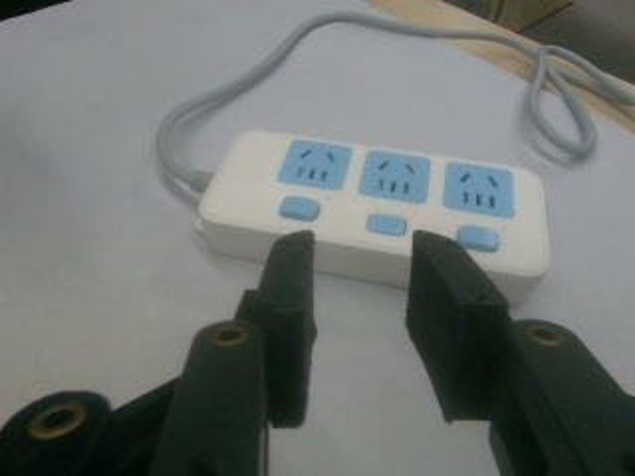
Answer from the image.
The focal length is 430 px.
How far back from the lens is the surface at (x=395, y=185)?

21.8 centimetres

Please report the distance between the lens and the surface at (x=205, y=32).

37.5 centimetres

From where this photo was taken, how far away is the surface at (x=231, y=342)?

7.0 centimetres

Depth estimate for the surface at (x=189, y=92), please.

32.2 centimetres

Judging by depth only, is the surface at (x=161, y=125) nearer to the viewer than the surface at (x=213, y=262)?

No

